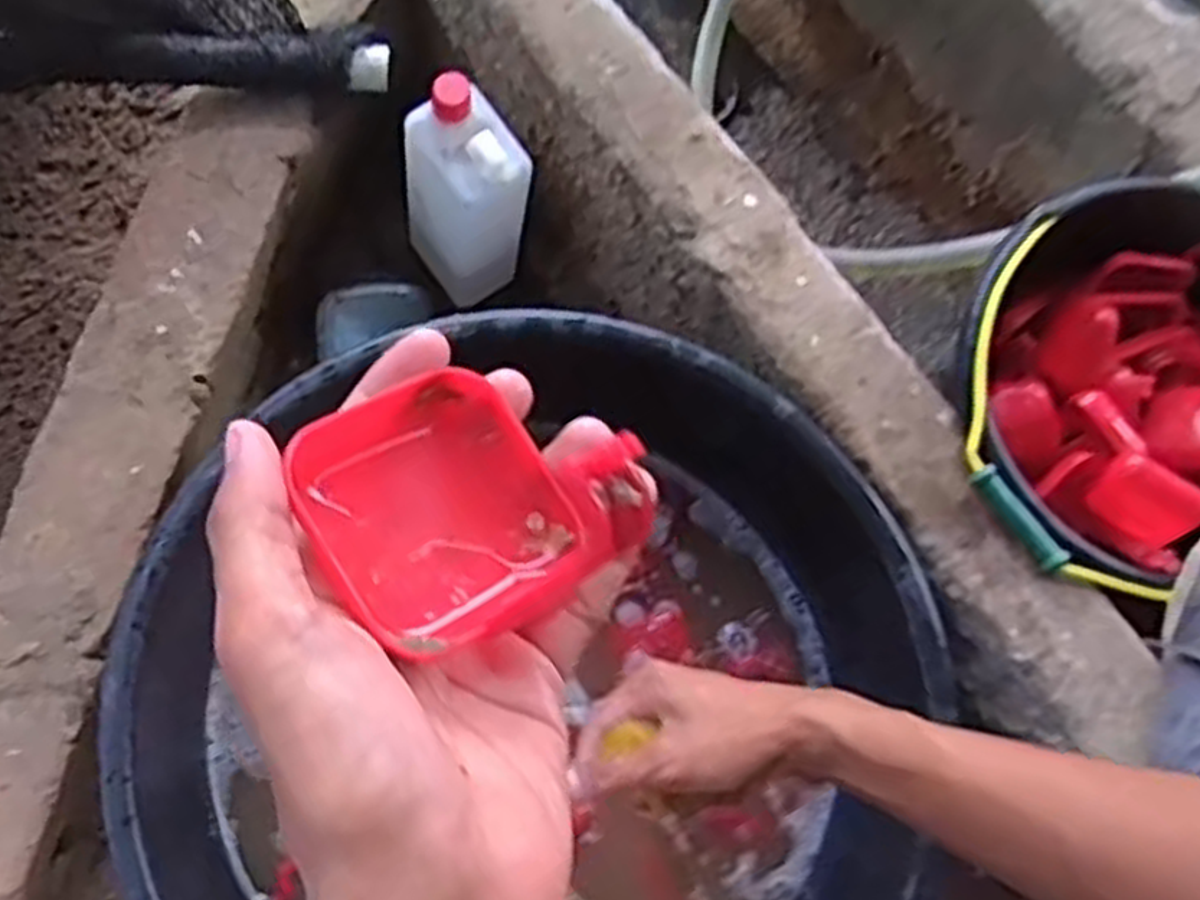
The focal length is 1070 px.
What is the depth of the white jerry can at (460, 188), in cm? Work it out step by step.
Edge pixels: (453, 69), (466, 309)
True size ≈ 19.6 cm
Size in the image = √((466 - 453)² + (309 - 69)²) = 240 px
Depth = focal length · true size / size in the image = 1070 · 19.6 / 240 = 87.4 cm
